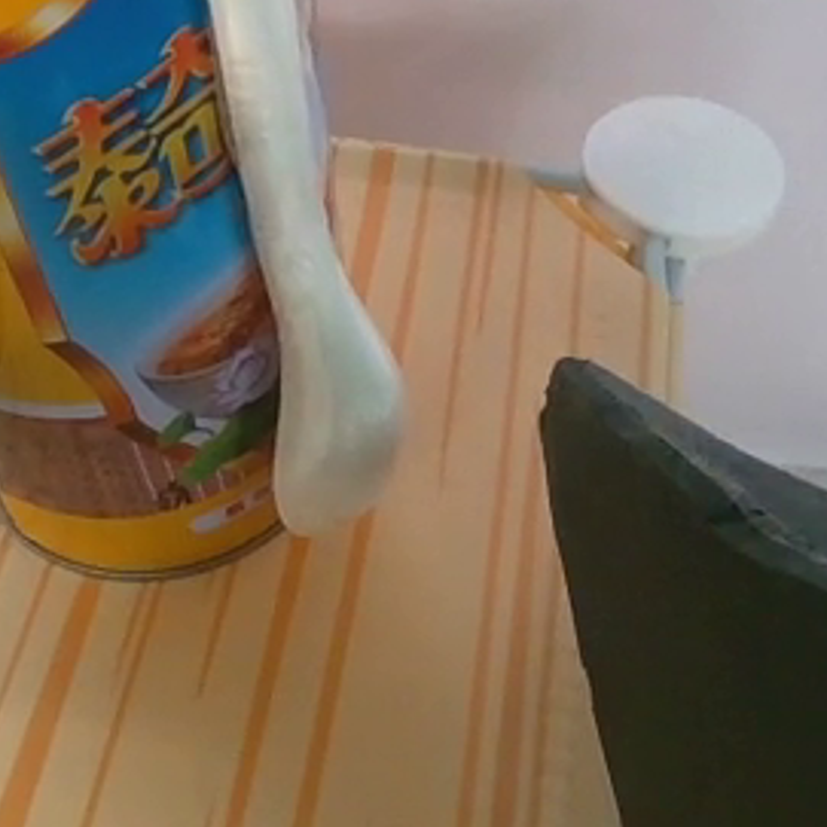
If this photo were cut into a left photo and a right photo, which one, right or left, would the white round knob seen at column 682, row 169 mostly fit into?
right
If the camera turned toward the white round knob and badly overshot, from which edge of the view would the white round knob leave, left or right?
left
